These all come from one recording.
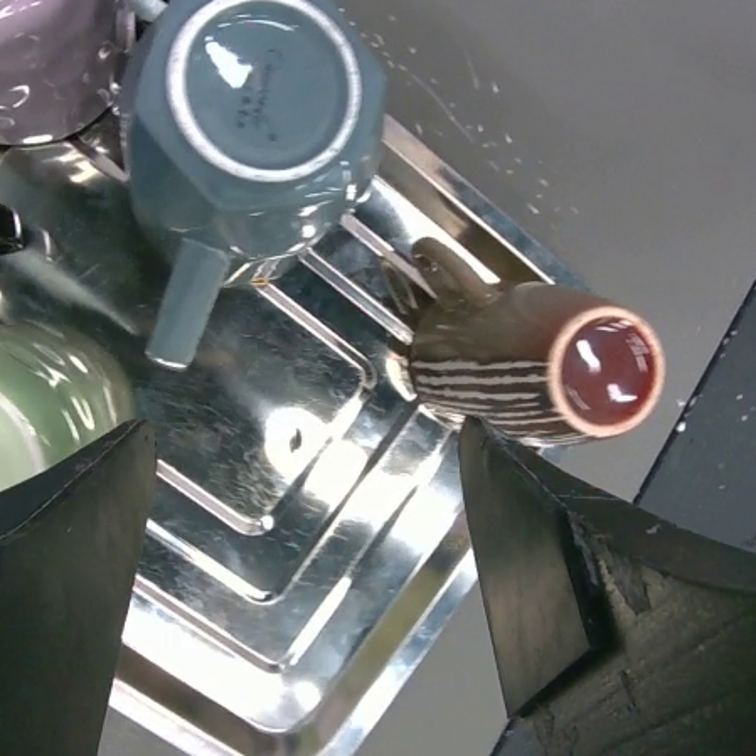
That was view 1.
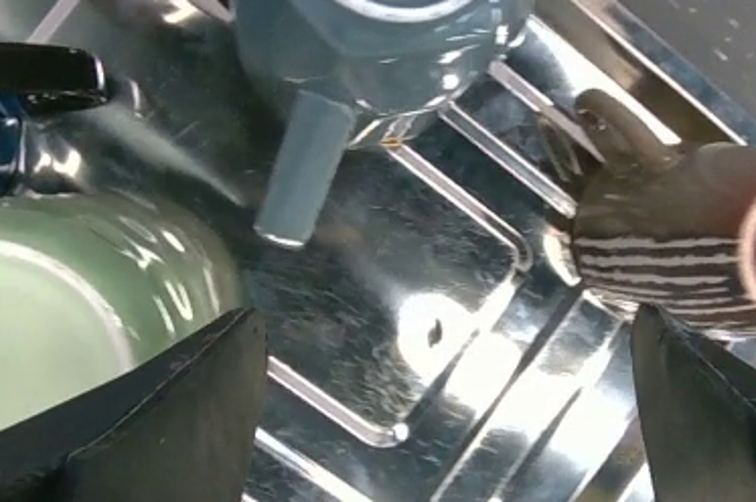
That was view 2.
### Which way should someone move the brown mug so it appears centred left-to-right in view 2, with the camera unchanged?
left

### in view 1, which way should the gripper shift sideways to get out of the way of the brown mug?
left

